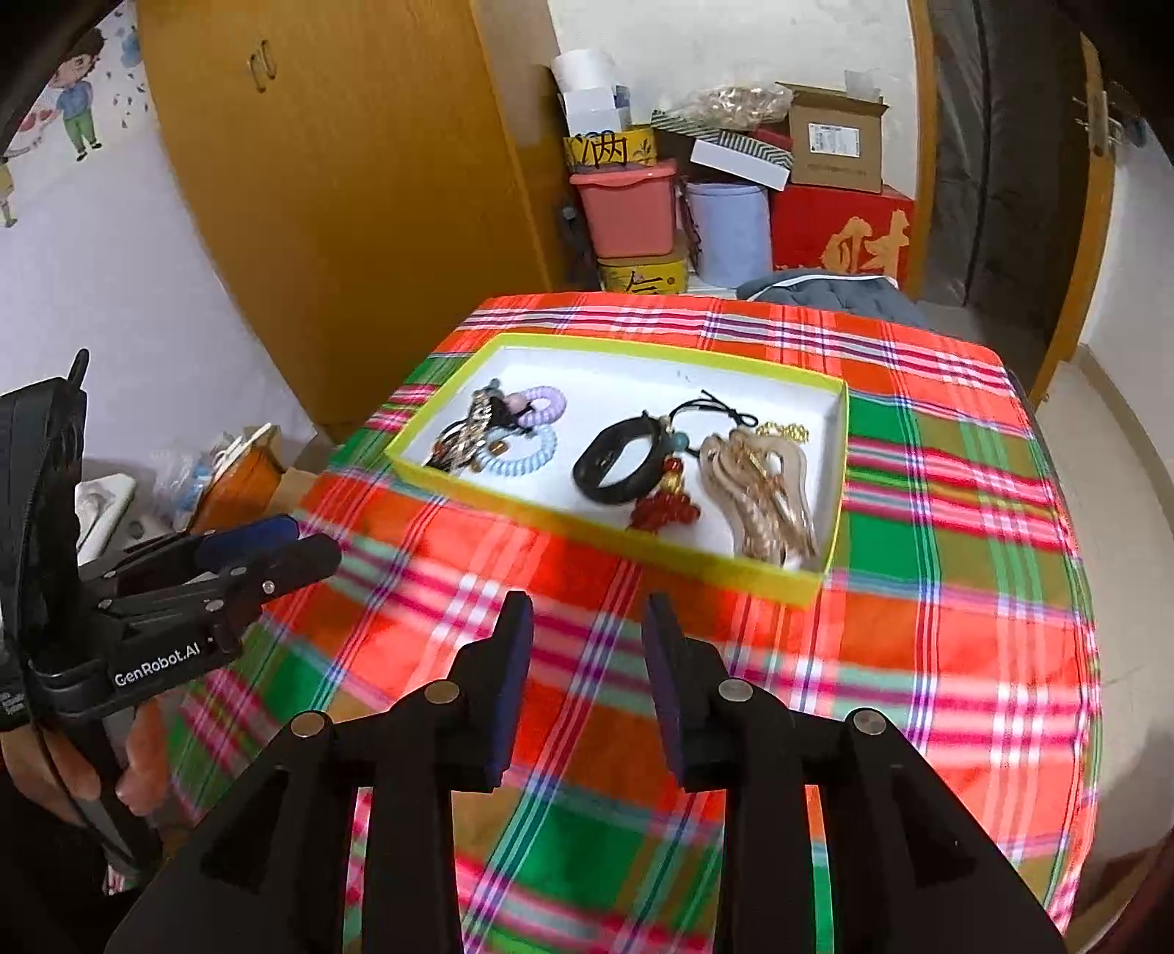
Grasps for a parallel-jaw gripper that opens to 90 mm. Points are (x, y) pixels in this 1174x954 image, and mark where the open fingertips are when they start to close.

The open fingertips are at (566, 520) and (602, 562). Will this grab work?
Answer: No

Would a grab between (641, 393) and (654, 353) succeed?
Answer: Yes

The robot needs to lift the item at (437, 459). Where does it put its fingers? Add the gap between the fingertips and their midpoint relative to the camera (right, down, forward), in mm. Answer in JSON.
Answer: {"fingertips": [[530, 563], [599, 507]], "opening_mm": 51, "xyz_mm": [-10, 23, 249]}

